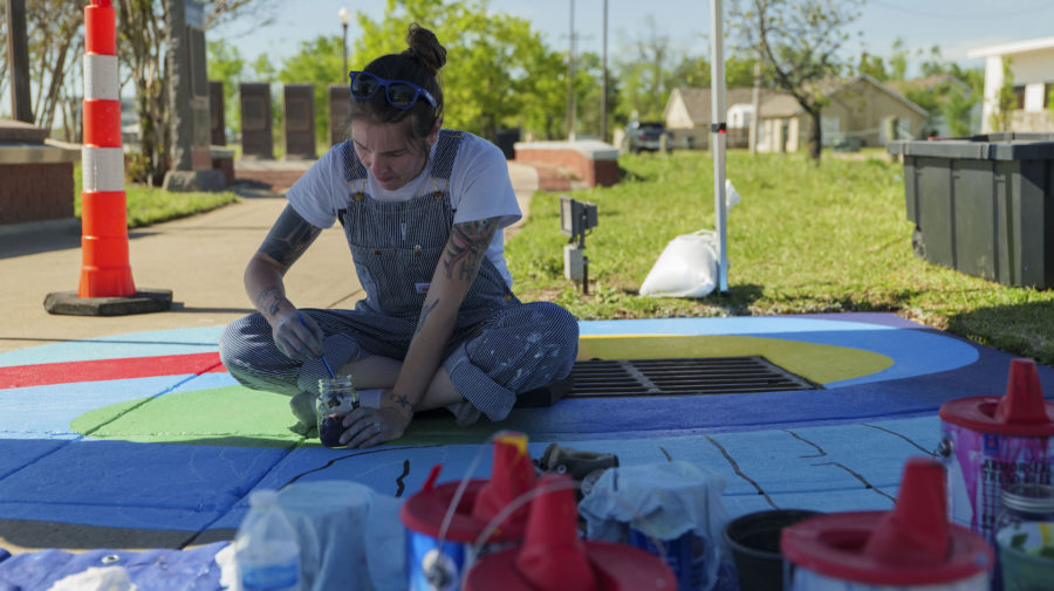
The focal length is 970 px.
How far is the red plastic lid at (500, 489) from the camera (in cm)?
148.0
